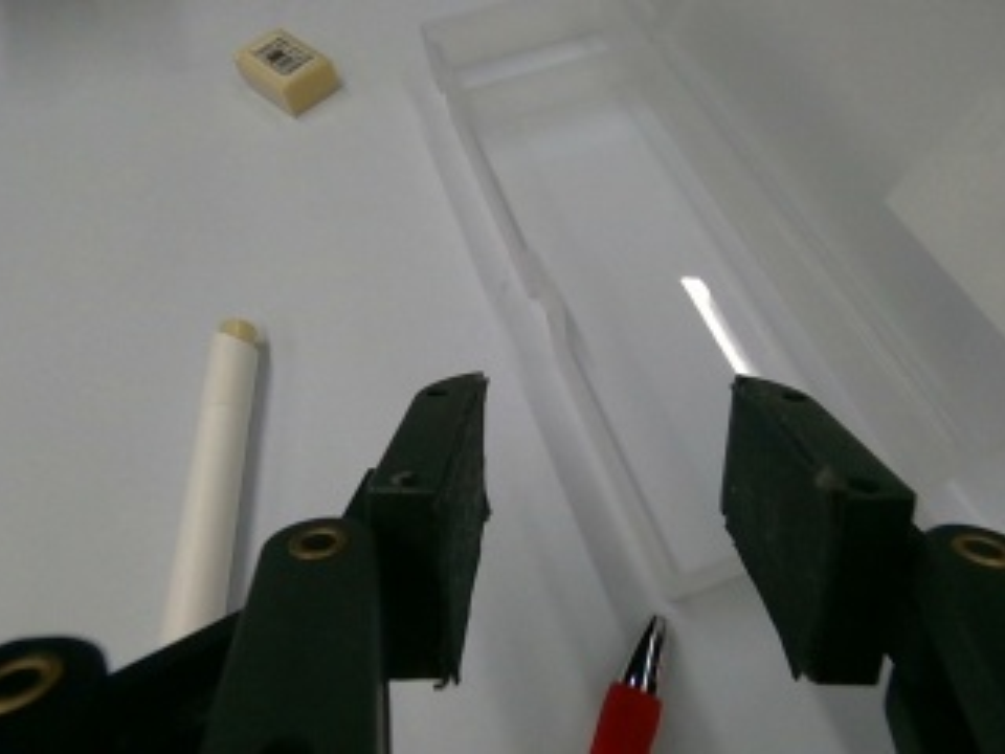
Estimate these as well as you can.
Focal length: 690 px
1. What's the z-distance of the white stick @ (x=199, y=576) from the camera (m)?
Somewhere near 0.156 m.
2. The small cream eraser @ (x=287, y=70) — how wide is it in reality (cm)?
Somewhere near 2.5 cm.
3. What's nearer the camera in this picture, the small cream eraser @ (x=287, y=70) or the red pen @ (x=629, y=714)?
The red pen.
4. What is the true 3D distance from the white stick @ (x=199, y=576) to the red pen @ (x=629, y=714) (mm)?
My estimate is 101 mm.
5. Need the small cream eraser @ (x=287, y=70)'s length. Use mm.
35 mm end to end.
